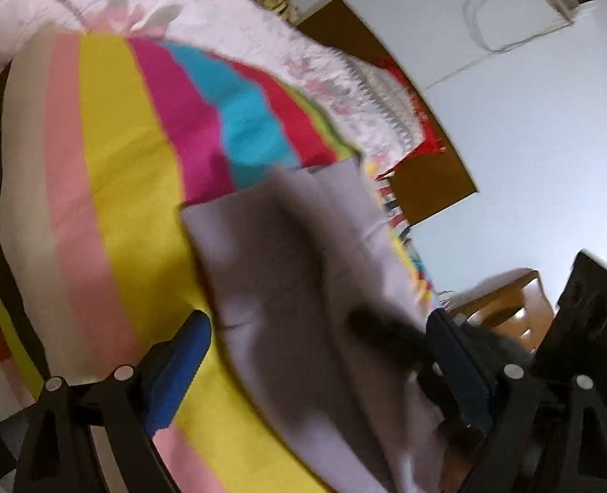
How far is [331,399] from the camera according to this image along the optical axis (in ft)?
0.454

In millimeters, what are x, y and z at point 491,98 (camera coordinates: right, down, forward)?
(1044, -827, 1196)

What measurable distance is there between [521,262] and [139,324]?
6.101 ft

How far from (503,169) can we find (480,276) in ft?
2.142

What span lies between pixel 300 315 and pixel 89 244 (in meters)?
0.109

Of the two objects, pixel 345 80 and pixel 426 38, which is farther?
pixel 426 38

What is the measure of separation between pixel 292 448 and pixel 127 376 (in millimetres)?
96

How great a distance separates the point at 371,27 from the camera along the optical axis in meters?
1.327

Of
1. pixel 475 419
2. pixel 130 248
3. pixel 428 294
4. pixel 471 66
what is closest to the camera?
pixel 475 419

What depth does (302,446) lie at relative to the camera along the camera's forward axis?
0.124 m

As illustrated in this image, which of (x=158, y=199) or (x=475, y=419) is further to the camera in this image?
(x=158, y=199)

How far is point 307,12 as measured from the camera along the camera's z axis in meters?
1.428

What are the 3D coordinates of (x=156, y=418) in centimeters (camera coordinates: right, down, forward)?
(-4.3, 4.9, 6.4)

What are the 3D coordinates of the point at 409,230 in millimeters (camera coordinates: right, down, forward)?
(580, -86, 1509)

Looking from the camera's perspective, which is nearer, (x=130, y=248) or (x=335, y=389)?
(x=130, y=248)

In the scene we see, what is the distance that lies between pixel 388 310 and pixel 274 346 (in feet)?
0.194

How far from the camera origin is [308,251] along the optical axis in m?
0.163

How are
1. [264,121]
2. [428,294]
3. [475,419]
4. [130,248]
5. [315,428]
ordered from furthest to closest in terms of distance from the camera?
[428,294], [264,121], [315,428], [130,248], [475,419]

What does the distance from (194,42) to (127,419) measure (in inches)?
17.53

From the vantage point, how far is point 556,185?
1.155 metres

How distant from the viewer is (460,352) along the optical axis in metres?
0.082

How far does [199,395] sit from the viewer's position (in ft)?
0.356

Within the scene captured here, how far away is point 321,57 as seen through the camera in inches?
41.57
